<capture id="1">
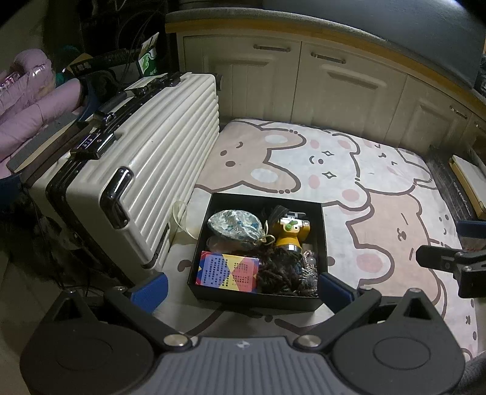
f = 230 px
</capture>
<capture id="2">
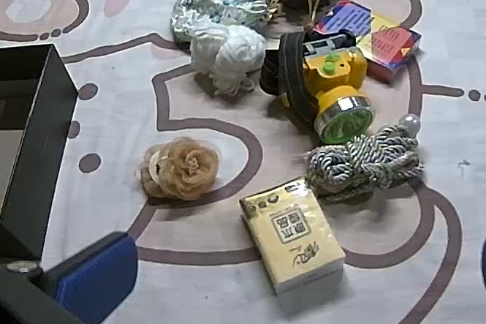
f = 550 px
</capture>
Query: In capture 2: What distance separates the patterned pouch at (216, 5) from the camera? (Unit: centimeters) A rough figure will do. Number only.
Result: 52
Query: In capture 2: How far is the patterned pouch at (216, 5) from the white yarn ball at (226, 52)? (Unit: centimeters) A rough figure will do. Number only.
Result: 8
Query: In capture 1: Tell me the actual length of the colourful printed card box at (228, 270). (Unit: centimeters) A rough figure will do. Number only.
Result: 9
